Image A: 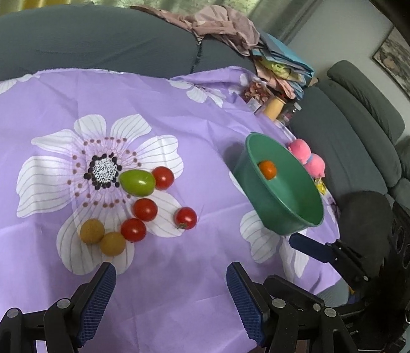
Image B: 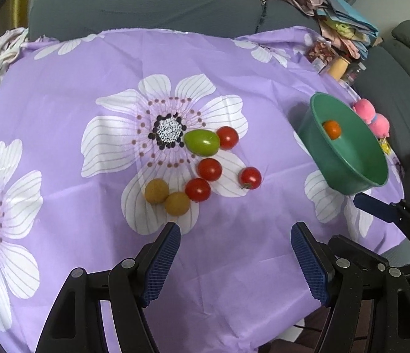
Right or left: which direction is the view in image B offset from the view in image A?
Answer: left
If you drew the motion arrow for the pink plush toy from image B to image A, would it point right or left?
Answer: left
